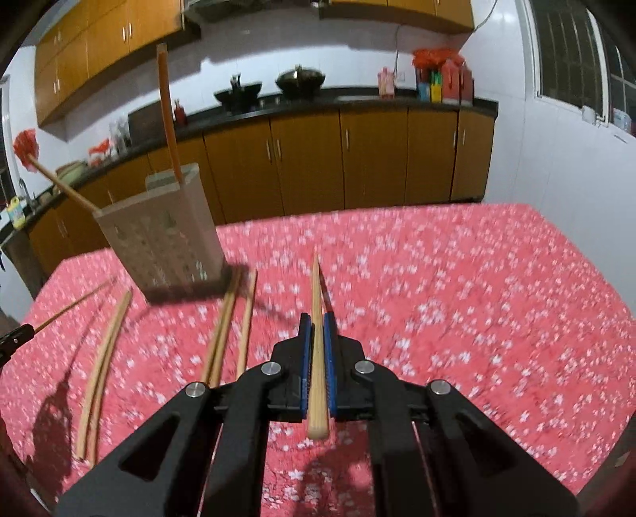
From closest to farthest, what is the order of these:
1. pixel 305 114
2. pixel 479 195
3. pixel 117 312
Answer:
pixel 117 312 < pixel 305 114 < pixel 479 195

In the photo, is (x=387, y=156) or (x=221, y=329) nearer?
(x=221, y=329)

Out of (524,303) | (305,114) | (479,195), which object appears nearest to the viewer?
(524,303)

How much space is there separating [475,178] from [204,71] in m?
2.18

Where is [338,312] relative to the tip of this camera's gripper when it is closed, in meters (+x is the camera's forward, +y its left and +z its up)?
(0.119, -0.021, -0.019)

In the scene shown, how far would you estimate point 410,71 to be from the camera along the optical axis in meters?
1.45

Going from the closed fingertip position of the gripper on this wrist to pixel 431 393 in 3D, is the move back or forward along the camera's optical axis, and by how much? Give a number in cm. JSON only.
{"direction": "back", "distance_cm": 7.0}

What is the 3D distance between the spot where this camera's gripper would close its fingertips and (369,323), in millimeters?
118

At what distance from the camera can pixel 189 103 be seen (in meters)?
1.41

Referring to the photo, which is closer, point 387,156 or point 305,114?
point 305,114

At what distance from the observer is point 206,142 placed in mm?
1153

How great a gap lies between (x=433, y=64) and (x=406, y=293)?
1.94 meters

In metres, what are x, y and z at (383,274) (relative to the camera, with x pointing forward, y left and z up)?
(0.286, -0.079, -0.019)

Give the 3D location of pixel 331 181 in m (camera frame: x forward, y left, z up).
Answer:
(1.414, -0.081, 0.456)

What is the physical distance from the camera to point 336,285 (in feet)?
0.91

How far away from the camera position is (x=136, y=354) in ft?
0.68

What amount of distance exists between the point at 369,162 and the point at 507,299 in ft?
4.25

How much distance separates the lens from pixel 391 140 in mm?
1290

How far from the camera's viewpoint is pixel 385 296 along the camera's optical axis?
25.9 cm

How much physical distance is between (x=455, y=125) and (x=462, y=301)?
154.1 centimetres

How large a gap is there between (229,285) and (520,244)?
1.482 feet

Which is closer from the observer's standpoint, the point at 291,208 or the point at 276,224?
the point at 276,224

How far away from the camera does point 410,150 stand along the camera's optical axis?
1.34 metres

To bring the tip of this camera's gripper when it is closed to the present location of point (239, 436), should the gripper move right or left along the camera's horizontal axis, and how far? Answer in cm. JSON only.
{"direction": "left", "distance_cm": 2.0}

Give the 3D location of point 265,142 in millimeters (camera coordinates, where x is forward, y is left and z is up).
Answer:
(1212, 285, 632)

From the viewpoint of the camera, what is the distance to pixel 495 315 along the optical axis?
213 mm

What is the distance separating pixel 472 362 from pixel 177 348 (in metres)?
0.29
